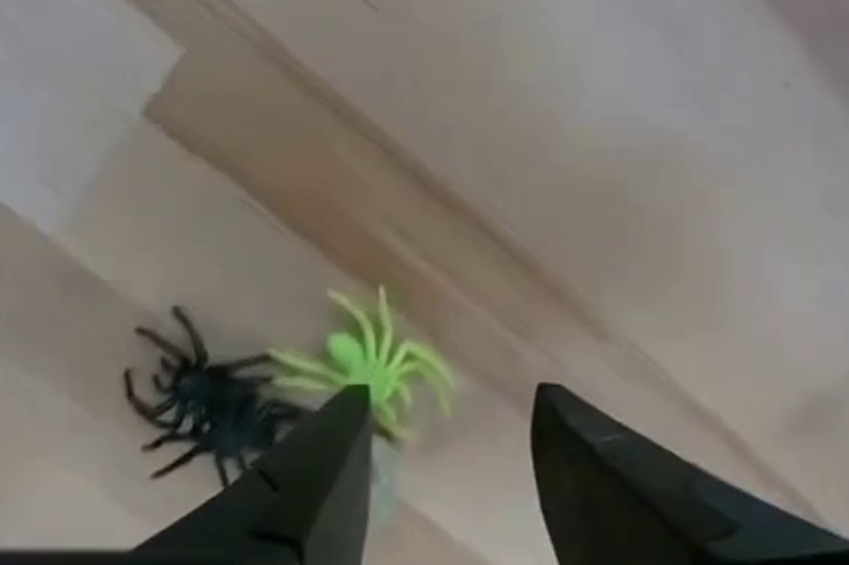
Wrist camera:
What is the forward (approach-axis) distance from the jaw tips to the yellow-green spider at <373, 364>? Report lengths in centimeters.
1.6 centimeters
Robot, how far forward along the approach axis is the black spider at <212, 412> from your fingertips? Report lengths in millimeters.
16 millimeters
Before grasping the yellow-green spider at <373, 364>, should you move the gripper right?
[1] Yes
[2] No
2
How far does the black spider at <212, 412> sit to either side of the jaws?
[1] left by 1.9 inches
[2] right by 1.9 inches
1
